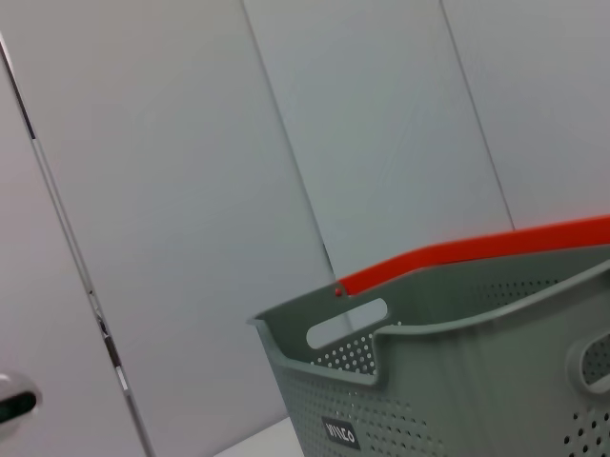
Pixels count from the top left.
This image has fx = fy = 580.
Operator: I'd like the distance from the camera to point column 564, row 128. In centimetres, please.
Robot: Depth: 52.6 centimetres.
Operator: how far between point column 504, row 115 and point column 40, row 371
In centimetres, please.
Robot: 67.5 centimetres or so.
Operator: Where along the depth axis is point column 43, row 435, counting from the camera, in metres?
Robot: Close to 0.788 metres.
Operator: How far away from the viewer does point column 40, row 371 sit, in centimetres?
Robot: 79.3 centimetres.
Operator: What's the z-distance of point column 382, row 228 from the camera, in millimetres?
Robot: About 813 millimetres from the camera.
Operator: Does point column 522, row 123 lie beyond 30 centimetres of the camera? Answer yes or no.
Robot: yes
